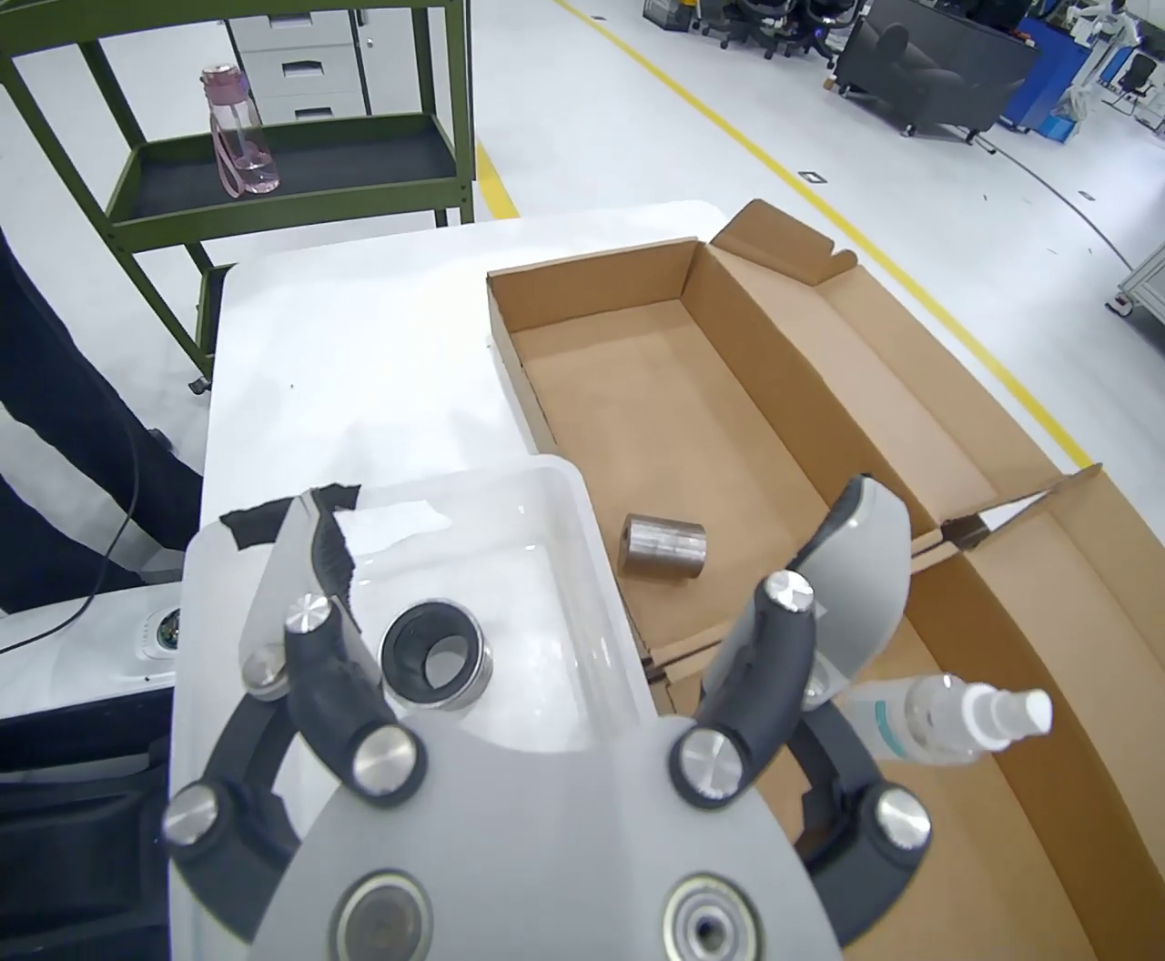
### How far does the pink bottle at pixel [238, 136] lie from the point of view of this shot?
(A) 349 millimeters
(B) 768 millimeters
(B) 768 millimeters

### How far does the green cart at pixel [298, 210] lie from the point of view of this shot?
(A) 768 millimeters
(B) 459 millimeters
(A) 768 millimeters

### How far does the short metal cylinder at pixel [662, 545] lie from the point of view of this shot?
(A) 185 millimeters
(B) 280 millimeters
(B) 280 millimeters

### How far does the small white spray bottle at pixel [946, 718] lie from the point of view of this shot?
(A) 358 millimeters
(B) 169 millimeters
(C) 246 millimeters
(B) 169 millimeters

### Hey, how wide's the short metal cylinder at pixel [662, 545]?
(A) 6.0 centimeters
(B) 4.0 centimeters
(B) 4.0 centimeters

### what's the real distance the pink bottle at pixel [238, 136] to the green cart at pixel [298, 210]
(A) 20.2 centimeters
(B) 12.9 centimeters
(A) 20.2 centimeters

